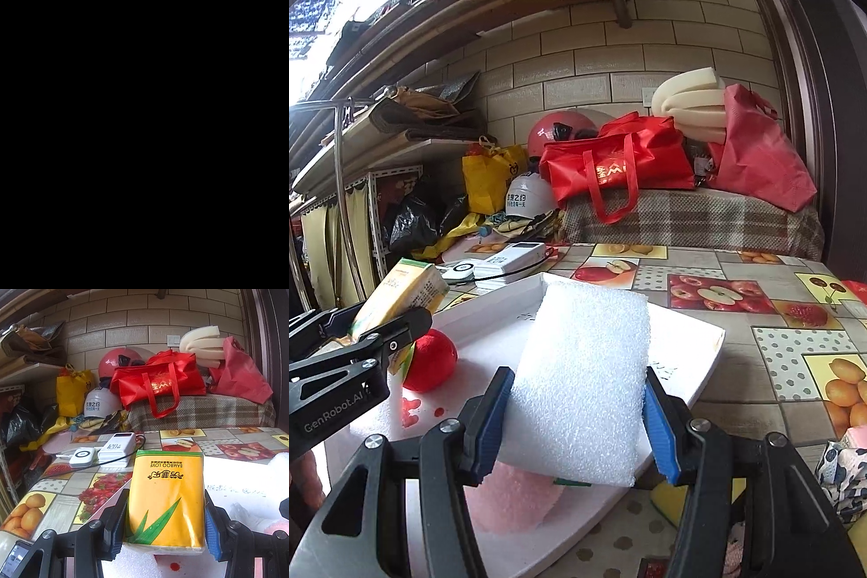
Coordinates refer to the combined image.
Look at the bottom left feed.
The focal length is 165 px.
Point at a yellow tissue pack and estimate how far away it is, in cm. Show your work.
Position in the image: (166, 501)
Edge pixels: (128, 497), (204, 497)
Apparent size = 204 − 128 = 76 px
Real size ≈ 4.7 cm
Depth = focal length × real size / apparent size = 165 × 4.7 / 76 = 10.2 cm
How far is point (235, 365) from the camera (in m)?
0.628
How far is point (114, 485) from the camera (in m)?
0.300
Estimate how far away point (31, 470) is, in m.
0.648
